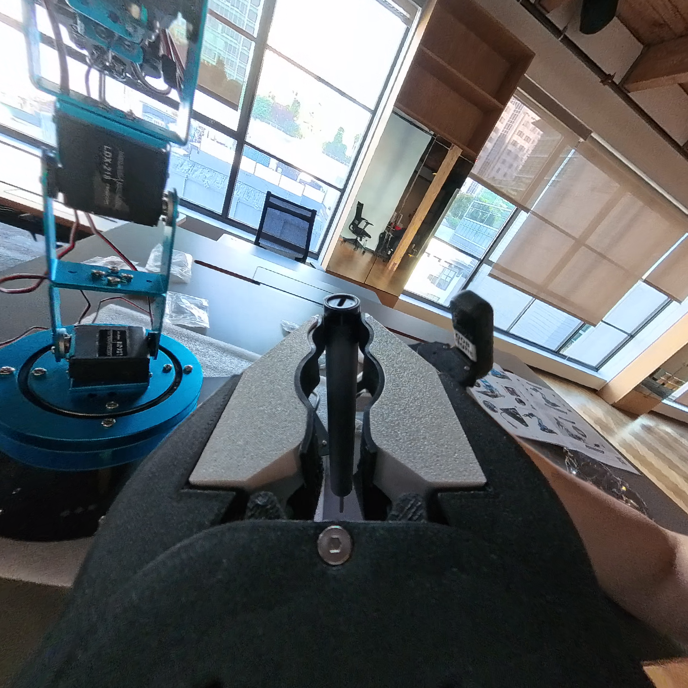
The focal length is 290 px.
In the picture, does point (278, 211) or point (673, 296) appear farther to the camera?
point (673, 296)

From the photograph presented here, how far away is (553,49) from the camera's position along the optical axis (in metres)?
2.644

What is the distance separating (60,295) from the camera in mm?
358

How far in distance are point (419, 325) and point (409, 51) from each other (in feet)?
9.748

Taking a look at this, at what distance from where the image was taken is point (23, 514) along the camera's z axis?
180 mm

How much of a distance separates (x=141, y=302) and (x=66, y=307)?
81mm

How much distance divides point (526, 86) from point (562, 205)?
4.686ft

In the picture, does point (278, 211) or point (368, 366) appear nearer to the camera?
point (368, 366)

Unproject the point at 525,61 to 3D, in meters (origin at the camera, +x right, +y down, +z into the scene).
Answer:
(1.580, -2.460, 2.513)

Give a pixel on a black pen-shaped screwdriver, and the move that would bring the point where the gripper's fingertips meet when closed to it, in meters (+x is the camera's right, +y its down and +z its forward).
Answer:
(339,391), offset (-0.002, 0.039, 0.000)

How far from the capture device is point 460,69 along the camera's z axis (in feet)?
8.690

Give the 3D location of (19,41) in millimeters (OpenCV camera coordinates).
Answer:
(-2762, -2573, 2457)

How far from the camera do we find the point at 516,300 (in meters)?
4.473

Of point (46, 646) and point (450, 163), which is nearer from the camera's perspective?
point (46, 646)

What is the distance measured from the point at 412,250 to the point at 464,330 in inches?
123.07

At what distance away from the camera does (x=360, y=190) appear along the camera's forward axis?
9.285ft

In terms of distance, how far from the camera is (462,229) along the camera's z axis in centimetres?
379.0

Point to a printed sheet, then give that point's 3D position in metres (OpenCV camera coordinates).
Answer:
(528, 409), at (0.425, 0.151, 0.665)

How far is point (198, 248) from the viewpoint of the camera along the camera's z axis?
0.652m
